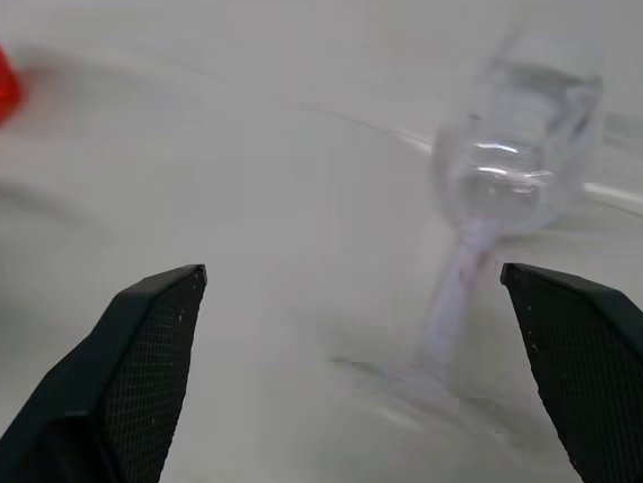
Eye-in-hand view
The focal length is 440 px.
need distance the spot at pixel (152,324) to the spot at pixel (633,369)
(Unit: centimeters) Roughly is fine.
7 centimeters
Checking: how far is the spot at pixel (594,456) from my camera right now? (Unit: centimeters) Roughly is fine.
7 centimeters
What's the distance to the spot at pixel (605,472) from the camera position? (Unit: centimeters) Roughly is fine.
7 centimeters
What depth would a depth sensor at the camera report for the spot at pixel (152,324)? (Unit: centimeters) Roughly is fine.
7 centimeters
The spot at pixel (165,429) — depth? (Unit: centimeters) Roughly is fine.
8 centimeters
